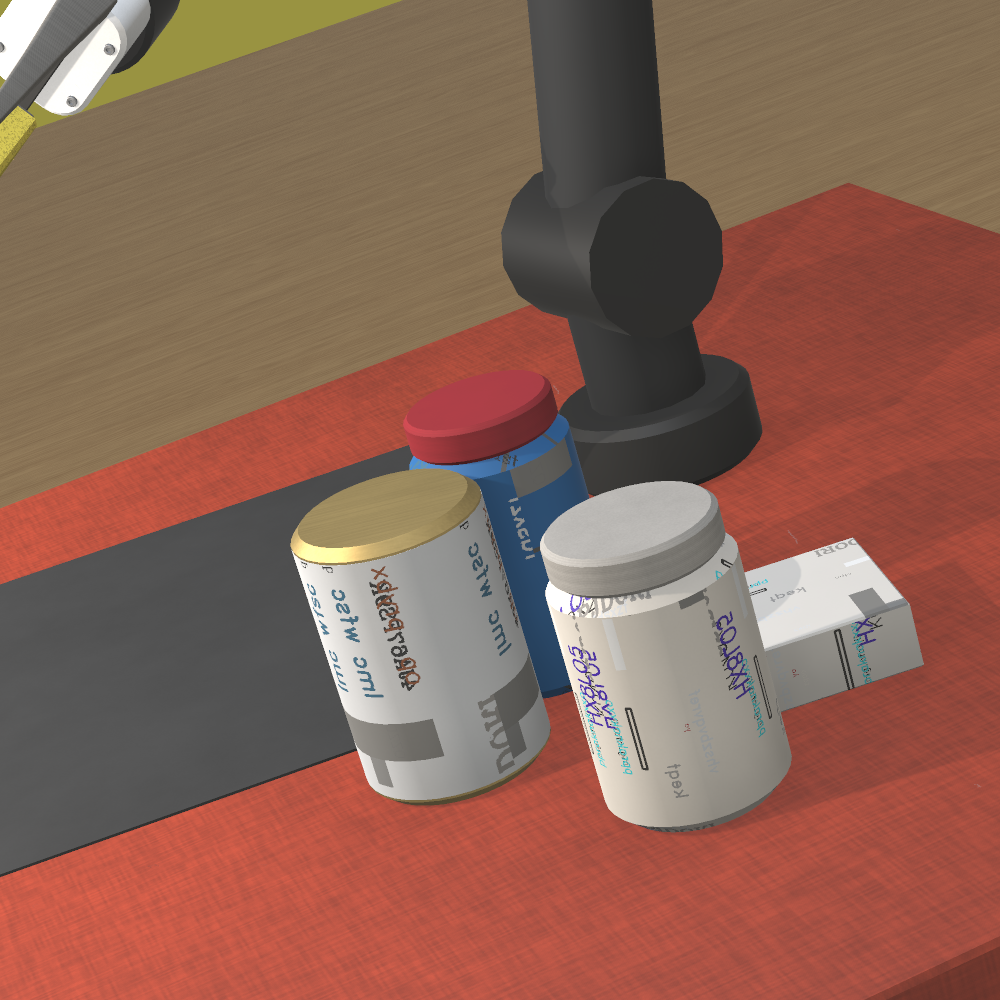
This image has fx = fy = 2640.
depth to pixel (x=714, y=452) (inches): 47
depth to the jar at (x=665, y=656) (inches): 35
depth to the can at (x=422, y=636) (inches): 38
